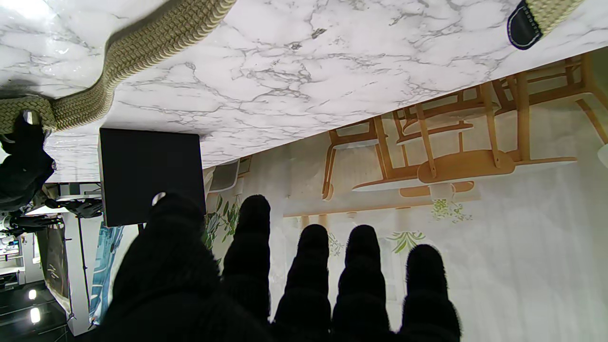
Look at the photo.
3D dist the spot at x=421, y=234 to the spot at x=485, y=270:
13 cm
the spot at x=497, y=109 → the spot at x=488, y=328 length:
44 cm
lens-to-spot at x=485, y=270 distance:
51 cm
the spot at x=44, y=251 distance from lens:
264 cm
